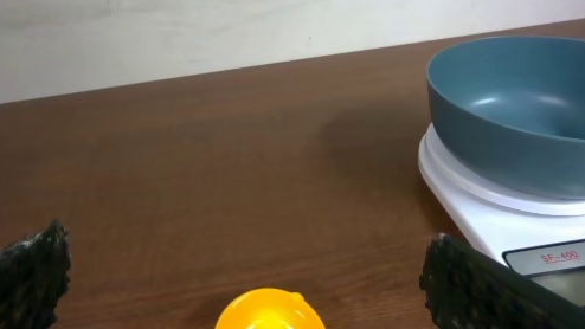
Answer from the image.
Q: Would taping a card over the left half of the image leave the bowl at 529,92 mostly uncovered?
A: Yes.
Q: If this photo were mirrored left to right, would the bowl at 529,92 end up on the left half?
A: Yes.
